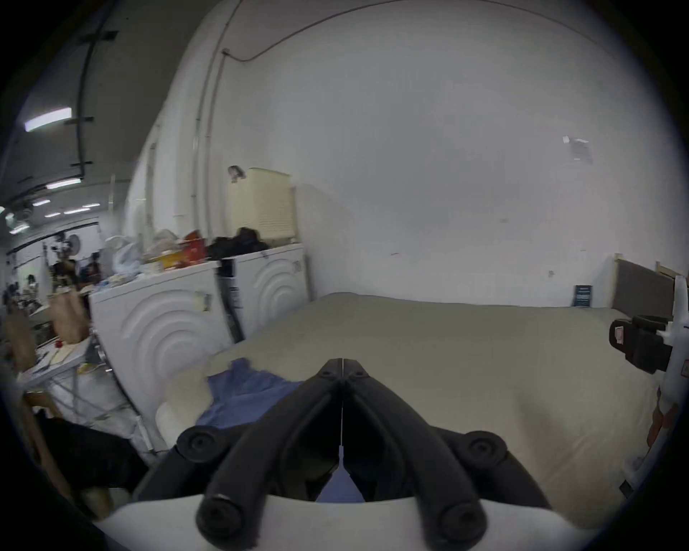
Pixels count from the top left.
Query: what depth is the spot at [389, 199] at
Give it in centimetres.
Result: 112.7 centimetres
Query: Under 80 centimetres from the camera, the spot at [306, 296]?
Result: no
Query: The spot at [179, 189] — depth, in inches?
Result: 45.8 inches
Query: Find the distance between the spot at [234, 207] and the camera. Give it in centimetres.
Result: 109.4 centimetres
